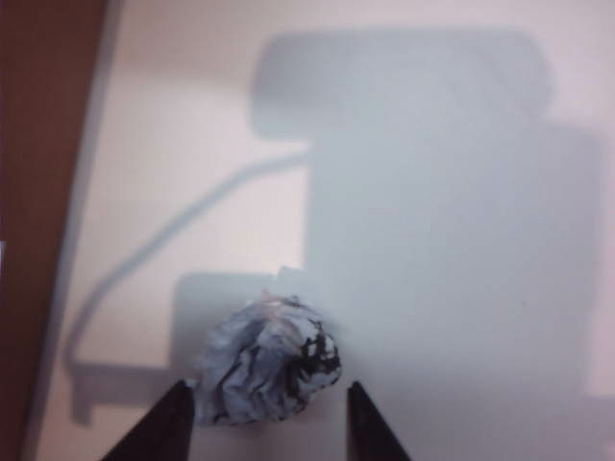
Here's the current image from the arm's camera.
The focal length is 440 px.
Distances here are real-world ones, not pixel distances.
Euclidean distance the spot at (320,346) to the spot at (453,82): 0.082 metres.
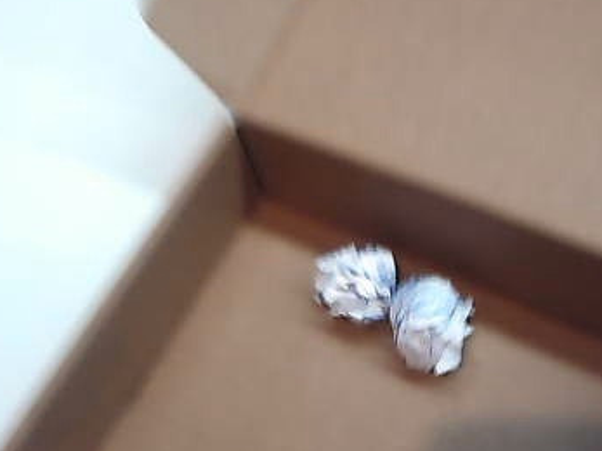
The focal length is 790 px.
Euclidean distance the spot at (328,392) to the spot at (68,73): 0.238 metres.
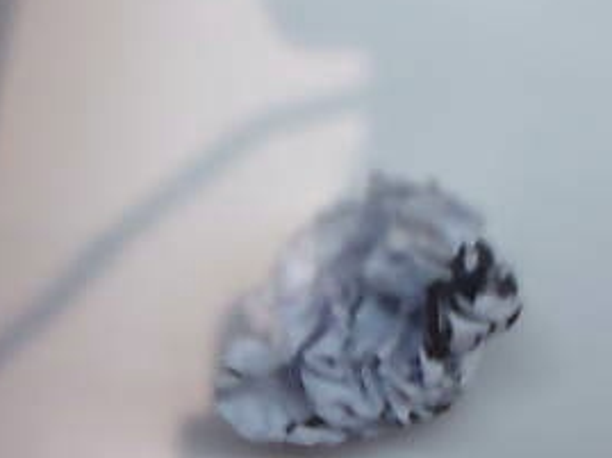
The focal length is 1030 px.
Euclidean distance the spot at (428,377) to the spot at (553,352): 0.027 metres.
